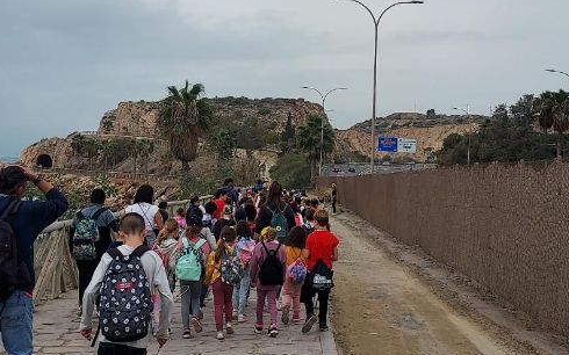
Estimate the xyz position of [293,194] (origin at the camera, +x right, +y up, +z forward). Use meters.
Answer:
(0.28, -0.54, 29.53)

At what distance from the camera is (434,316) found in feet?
44.3

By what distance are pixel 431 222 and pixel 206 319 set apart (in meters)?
12.1

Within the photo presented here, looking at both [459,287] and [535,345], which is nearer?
[535,345]

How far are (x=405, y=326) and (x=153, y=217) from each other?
12.4 feet

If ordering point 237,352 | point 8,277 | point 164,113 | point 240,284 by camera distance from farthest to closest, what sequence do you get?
point 164,113 > point 240,284 > point 237,352 > point 8,277

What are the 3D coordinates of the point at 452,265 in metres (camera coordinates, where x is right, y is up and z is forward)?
(3.68, -1.92, 20.09)

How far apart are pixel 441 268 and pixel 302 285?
9.29m

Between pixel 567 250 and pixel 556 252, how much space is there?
1.61 ft

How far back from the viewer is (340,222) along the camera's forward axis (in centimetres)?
4276

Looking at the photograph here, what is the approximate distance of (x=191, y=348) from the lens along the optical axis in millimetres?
10199

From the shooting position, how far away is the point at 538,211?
12.8m

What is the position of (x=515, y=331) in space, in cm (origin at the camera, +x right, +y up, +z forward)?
(308, -206, 1224)

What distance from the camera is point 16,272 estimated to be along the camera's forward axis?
599 centimetres

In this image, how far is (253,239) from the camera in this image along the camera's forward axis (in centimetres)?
1176

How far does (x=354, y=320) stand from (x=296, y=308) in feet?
3.50

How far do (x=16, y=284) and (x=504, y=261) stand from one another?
407 inches

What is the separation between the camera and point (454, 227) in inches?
781

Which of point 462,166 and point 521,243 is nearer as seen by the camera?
point 521,243

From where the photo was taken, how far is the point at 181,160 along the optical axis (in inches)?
2512

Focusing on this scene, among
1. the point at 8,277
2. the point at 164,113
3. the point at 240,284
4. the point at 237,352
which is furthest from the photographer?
the point at 164,113

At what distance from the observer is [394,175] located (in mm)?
32504

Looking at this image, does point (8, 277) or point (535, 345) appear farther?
point (535, 345)
